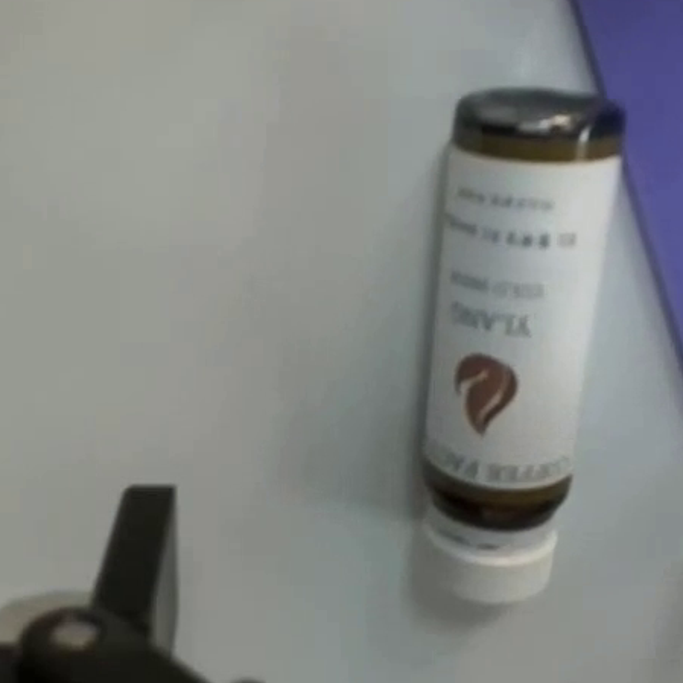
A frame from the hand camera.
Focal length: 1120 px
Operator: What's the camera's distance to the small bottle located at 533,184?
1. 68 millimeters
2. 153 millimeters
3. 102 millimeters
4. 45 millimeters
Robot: 2.
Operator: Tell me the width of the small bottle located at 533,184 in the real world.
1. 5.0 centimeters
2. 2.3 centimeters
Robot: 2.
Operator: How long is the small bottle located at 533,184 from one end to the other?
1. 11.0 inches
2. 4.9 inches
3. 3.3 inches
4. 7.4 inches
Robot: 3.
